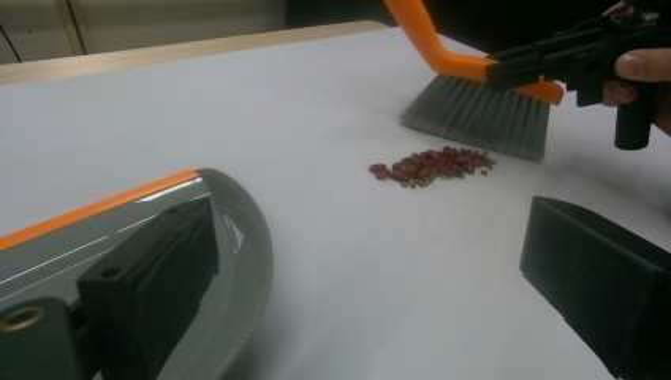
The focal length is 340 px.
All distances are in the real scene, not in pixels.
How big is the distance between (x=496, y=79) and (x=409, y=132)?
90 millimetres

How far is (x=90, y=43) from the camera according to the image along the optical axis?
1.233 metres

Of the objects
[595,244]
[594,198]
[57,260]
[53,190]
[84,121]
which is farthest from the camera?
[594,198]

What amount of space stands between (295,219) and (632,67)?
25.6cm

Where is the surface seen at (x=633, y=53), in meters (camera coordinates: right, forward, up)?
(0.208, 0.238, 0.096)

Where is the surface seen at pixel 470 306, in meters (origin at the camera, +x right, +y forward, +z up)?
(0.079, 0.200, -0.068)

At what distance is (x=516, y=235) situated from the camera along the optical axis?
0.252m

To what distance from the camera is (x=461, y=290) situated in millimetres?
207

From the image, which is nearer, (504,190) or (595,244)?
(595,244)

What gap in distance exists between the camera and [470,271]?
220 mm

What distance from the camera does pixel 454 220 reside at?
0.831ft

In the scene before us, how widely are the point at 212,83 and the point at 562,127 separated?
405mm

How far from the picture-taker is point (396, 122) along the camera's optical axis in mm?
354

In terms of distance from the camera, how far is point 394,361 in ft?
0.554

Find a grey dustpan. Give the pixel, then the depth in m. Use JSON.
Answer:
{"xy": [244, 230], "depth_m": 0.194}

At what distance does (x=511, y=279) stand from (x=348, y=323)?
4.49 inches

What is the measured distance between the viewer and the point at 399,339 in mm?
178

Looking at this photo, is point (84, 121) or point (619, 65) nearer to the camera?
point (619, 65)
